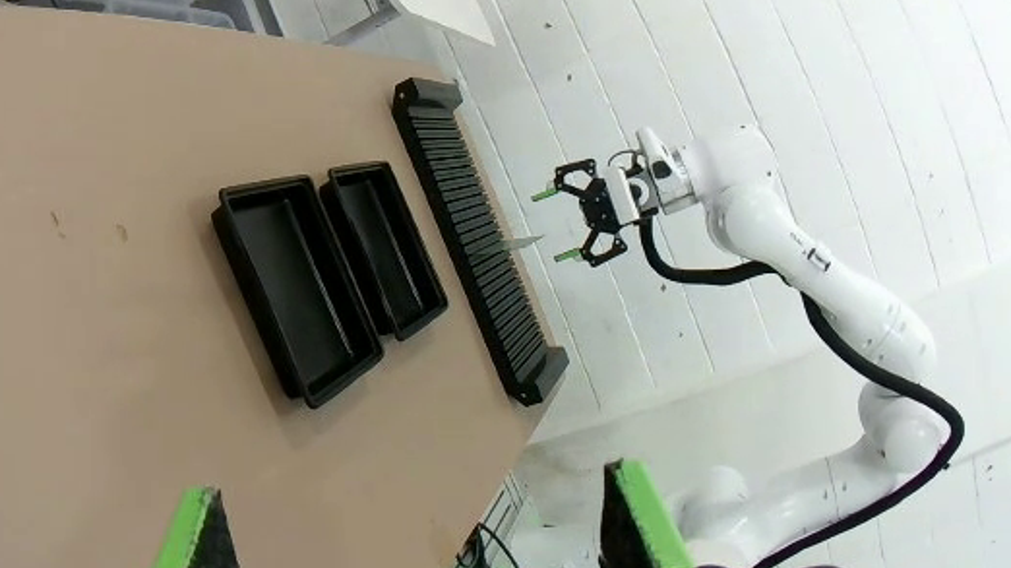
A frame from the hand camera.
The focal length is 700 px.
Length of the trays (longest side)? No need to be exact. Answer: 0.19 m.
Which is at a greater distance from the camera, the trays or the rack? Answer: The rack.
